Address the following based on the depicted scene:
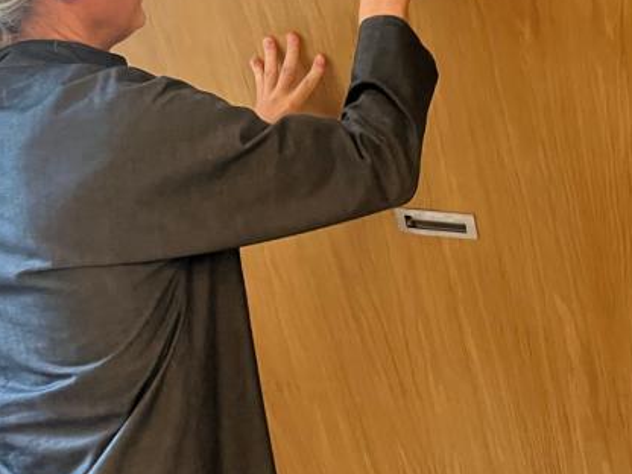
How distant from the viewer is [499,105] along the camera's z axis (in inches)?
55.7

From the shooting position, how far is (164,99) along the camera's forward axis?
120cm

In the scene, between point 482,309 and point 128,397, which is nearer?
point 128,397

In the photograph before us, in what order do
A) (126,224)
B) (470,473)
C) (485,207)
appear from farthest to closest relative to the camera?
(470,473)
(485,207)
(126,224)

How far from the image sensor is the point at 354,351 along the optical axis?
1.81 m

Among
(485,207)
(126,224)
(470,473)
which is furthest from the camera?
(470,473)

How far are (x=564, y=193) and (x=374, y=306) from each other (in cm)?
39

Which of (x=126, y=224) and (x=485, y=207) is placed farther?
(x=485, y=207)

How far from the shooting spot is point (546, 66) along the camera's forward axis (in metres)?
1.35

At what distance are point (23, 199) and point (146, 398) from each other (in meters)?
0.26

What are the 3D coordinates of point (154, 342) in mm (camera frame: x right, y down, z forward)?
(-181, 118, 1291)

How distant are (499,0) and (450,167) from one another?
269 mm

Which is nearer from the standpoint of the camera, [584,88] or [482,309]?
[584,88]

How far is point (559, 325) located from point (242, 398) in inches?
19.4

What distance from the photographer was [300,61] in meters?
1.52

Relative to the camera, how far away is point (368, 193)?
122 cm

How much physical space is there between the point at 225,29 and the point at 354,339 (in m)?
0.54

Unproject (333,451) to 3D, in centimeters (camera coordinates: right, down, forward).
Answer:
(3, 37, 196)

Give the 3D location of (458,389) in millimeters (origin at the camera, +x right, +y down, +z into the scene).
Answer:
(220, 235, 1757)

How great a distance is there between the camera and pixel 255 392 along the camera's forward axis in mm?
1388

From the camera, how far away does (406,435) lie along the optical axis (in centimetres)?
186

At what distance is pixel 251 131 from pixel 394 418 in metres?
0.79

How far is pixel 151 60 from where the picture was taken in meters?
1.66
